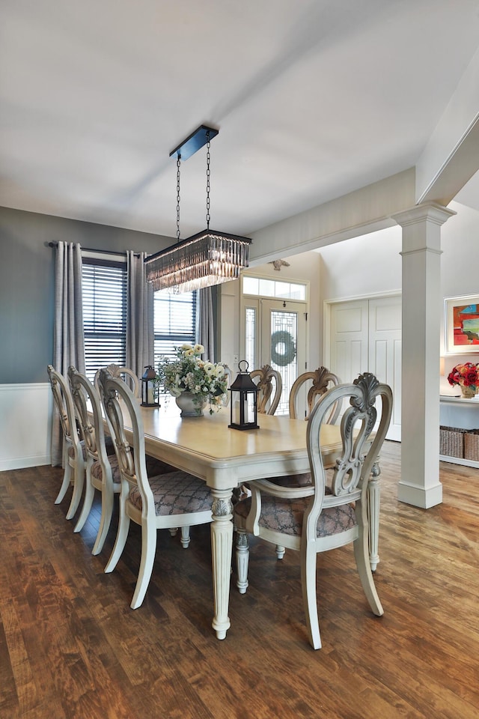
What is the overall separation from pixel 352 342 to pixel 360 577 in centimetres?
480

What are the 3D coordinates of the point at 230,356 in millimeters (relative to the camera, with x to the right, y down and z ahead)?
(-128, -36, 5883)

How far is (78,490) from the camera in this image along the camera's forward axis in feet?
10.1

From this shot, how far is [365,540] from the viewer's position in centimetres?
199

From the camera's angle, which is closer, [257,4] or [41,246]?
[257,4]

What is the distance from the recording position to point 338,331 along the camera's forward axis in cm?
675

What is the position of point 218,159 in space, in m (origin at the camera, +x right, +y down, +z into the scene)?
(-0.17, -1.55, 3.32)

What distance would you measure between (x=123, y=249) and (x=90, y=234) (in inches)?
15.9

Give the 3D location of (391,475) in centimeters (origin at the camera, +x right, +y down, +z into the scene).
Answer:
(148, 114, 419)

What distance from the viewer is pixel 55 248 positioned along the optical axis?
15.3ft

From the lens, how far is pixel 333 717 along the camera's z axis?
1.40 m

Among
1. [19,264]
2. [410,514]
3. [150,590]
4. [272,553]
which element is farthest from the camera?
[19,264]

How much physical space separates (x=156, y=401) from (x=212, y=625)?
2.26m

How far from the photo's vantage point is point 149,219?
479 cm

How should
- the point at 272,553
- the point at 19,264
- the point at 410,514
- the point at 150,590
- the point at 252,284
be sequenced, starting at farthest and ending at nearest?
1. the point at 252,284
2. the point at 19,264
3. the point at 410,514
4. the point at 272,553
5. the point at 150,590

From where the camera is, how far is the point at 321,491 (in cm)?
179

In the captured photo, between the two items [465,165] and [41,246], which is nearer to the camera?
[465,165]

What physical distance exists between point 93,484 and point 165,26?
8.43ft

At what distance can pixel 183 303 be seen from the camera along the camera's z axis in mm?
5605

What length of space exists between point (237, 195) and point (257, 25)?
2154 mm

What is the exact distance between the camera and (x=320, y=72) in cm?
228

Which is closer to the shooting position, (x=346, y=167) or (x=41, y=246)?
(x=346, y=167)

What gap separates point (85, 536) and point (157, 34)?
2873 mm
